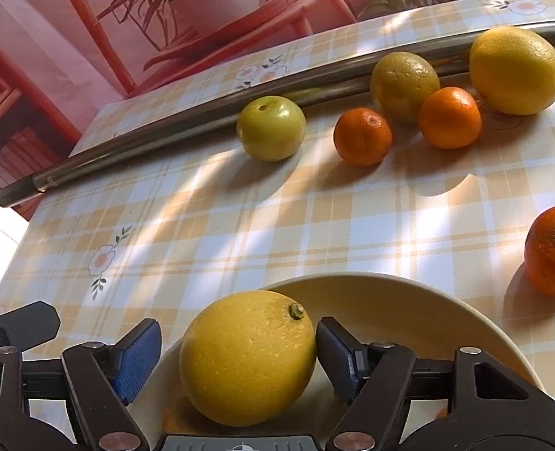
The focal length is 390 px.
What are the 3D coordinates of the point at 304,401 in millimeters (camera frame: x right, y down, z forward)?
(13, 76, 161)

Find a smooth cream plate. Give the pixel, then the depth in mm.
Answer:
(459, 313), 140 mm

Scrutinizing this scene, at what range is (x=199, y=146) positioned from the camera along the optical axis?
34.5cm

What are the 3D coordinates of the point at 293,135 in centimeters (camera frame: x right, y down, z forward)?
(1.1, -5.9, 25.9)

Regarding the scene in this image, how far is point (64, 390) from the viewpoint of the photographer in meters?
0.078

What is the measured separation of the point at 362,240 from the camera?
0.213 metres

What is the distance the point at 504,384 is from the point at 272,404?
0.074m

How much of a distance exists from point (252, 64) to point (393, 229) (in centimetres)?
28.1

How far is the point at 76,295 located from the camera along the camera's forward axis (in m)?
0.297

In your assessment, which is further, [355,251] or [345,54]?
[345,54]

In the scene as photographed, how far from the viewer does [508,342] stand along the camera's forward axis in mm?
122

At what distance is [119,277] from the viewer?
0.935ft

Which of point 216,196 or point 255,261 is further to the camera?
point 216,196

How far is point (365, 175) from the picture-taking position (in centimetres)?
24.0

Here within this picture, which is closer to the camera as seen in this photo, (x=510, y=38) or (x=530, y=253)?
(x=530, y=253)

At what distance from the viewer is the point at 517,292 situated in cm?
15.7

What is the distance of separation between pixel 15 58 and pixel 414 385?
2.128ft

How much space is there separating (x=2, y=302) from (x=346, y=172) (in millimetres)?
373
